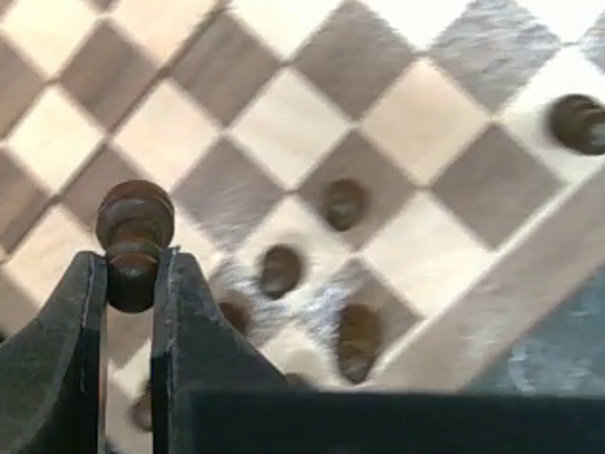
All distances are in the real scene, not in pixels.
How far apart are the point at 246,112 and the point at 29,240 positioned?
0.307ft

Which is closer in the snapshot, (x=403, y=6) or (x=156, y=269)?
(x=156, y=269)

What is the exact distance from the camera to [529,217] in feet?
0.89

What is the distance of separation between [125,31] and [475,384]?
17.3 cm

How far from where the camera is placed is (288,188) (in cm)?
27.9

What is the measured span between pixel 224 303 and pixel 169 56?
3.42 inches

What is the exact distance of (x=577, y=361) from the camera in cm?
30.2

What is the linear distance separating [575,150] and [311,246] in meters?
0.09

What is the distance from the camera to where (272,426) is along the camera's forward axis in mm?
35

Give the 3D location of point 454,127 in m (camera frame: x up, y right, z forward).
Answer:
(0.032, 0.047, 0.268)

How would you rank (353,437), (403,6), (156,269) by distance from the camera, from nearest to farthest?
(353,437) < (156,269) < (403,6)

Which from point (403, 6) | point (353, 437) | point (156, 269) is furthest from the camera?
point (403, 6)

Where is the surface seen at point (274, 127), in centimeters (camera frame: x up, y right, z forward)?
(3.3, -1.0, 27.5)

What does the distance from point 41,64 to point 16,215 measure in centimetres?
5.6

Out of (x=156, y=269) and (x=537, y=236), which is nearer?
(x=156, y=269)

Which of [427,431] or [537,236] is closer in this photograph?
[427,431]

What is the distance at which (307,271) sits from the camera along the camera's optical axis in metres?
0.28

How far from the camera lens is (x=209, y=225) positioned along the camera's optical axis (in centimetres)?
28.4

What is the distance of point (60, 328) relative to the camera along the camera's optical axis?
0.10m

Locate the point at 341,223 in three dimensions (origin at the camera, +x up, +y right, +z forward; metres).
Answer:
(0.002, 0.012, 0.274)

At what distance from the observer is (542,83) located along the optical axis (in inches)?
10.32

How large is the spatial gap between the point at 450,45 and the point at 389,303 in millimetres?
85

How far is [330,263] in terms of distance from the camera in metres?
0.28
